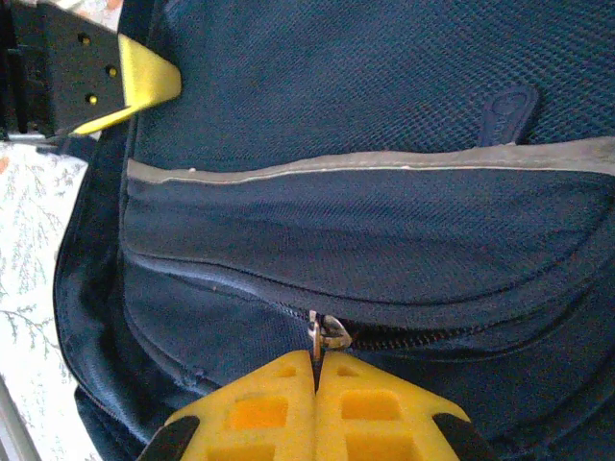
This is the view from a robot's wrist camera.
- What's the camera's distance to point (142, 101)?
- 198 mm.
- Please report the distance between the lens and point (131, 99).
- 194 mm.
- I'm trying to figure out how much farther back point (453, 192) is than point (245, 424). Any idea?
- 34 mm.
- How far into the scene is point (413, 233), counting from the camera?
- 111 mm.
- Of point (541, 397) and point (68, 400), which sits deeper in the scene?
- Point (68, 400).
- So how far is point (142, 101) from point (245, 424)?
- 182 mm.
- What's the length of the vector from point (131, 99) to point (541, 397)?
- 215 mm.
